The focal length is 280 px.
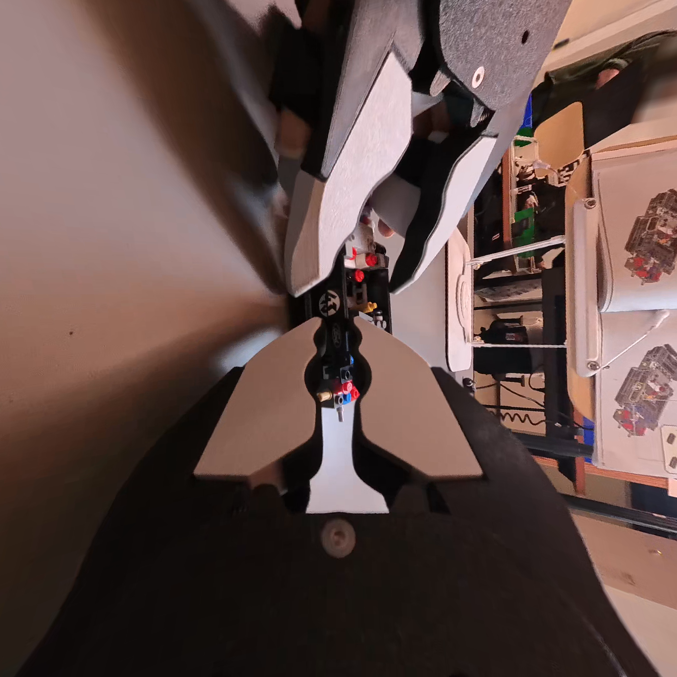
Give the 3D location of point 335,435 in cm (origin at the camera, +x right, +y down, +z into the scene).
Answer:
(-0.2, 6.2, 18.1)

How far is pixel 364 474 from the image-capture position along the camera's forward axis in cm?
7.5

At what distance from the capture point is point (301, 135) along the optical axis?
0.339ft

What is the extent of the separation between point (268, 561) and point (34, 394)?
7.5cm

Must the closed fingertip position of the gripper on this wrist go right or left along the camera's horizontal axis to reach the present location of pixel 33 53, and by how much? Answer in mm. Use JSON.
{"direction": "left", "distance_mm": 79}

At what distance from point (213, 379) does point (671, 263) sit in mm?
449

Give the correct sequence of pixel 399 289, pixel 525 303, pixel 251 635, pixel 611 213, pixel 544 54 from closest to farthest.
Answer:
pixel 251 635 < pixel 544 54 < pixel 399 289 < pixel 611 213 < pixel 525 303

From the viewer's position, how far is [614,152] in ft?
1.10

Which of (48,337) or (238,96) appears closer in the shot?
(48,337)

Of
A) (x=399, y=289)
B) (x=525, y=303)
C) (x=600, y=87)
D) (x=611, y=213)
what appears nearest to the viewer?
(x=399, y=289)

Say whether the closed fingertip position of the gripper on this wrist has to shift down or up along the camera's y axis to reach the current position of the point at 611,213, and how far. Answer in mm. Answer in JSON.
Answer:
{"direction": "up", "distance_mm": 135}

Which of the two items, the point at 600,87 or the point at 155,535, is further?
the point at 600,87

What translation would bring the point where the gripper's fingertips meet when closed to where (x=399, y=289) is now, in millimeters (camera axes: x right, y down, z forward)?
(39, -23, 36)

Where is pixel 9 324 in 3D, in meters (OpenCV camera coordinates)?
(-0.081, -0.003, 0.070)

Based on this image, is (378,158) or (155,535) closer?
(155,535)

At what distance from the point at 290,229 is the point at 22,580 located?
0.13 m

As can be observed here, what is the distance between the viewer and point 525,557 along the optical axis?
5.0cm

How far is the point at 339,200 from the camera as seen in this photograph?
108 mm

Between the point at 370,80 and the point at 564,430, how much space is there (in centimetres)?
170.5

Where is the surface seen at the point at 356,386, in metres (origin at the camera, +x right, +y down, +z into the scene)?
(0.007, 0.018, 0.108)

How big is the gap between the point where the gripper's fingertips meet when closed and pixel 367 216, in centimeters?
7.8

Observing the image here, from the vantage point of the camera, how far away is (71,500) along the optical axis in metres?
0.08

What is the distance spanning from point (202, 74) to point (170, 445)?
137mm

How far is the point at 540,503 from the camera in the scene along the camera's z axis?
58mm

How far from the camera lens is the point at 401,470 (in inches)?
2.57

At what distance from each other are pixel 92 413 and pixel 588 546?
5.54m

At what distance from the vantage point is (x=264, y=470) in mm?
64
